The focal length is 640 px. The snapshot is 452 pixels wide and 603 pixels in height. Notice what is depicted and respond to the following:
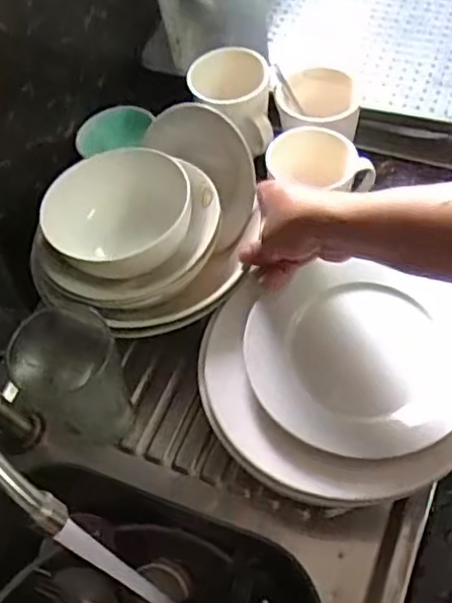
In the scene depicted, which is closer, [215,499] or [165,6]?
[215,499]

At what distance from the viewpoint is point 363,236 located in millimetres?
457

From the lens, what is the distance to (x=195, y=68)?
671mm

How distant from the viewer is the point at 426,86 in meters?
0.759

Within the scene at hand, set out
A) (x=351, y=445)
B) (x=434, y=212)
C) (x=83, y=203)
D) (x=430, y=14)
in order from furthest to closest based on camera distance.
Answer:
(x=430, y=14)
(x=83, y=203)
(x=351, y=445)
(x=434, y=212)

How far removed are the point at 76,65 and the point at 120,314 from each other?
0.316 meters

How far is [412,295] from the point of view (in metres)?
0.560

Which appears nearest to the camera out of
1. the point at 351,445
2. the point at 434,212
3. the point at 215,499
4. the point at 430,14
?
the point at 434,212

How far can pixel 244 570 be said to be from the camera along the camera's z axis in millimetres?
593

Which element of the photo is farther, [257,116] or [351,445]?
[257,116]

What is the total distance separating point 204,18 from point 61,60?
165 mm

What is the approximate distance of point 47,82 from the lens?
0.694 metres

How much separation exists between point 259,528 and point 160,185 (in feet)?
1.078

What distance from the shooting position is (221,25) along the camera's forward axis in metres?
0.742

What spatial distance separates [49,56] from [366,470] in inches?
20.78

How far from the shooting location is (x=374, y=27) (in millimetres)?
849

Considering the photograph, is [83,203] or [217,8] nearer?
[83,203]

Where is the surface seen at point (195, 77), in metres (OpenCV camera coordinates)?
(-0.030, -0.230, 0.673)

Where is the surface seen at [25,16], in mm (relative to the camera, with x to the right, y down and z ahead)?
(-191, -273, 642)

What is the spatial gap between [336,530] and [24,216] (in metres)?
0.443

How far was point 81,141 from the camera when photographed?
74.2cm

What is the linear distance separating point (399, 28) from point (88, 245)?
507 millimetres

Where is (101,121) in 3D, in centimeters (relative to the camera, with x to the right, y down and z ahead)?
(-13.9, -20.1, 74.1)
